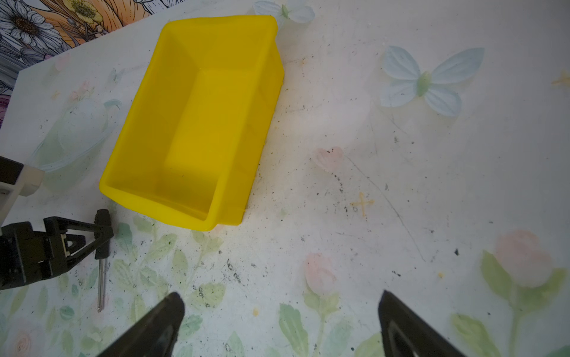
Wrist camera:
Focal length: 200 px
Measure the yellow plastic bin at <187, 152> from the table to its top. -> 7.7 centimeters
